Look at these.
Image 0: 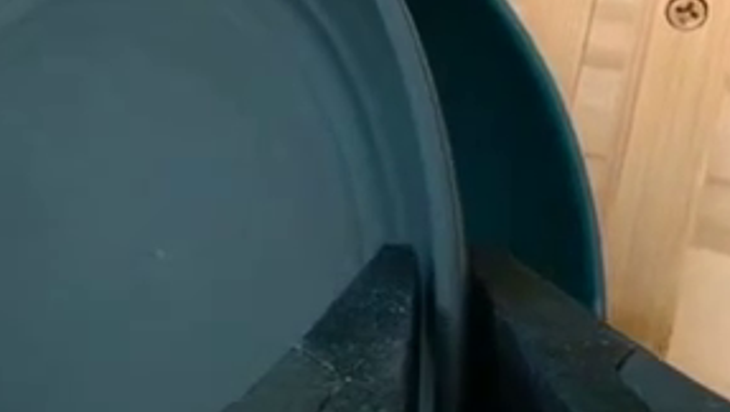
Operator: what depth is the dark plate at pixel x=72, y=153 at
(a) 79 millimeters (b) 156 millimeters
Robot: b
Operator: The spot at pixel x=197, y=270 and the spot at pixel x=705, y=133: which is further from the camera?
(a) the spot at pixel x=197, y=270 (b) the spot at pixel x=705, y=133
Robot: b
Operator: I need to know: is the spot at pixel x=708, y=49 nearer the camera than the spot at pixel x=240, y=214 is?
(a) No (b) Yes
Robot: a
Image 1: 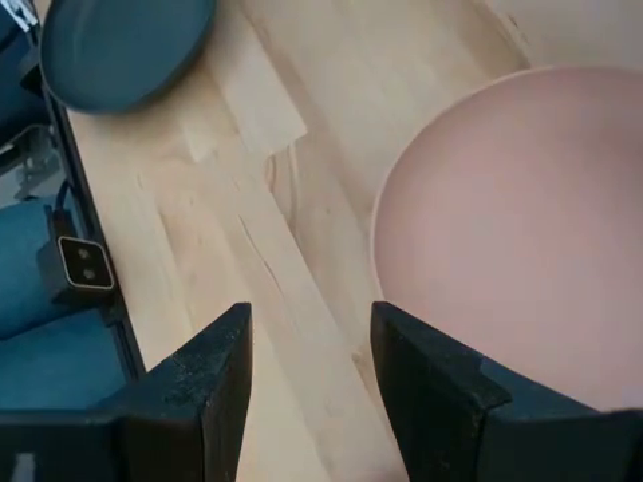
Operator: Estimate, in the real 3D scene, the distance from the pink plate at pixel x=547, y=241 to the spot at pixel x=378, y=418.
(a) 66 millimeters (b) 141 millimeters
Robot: b
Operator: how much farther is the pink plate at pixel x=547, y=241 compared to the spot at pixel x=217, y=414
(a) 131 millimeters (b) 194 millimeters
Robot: b
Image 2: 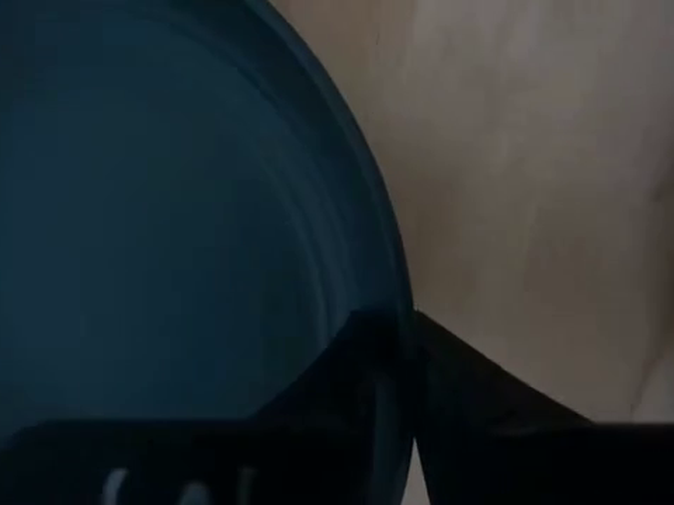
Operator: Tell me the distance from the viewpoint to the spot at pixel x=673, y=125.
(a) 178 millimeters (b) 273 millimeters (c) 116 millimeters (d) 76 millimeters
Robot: c
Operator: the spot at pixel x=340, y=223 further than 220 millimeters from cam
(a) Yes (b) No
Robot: b
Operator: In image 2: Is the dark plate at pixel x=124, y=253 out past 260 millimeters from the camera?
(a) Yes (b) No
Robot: b
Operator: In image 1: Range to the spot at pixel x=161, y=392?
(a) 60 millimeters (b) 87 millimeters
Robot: a
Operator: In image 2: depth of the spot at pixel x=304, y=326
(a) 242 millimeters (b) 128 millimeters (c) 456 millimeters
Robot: b
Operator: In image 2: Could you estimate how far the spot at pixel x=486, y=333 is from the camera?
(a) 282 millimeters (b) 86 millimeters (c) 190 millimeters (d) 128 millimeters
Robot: d
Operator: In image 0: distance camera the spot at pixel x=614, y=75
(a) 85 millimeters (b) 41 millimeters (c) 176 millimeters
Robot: c
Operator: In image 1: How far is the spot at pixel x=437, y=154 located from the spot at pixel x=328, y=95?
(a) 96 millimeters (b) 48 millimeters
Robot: a
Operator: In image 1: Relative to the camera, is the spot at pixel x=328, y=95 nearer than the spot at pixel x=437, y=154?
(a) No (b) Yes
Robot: a
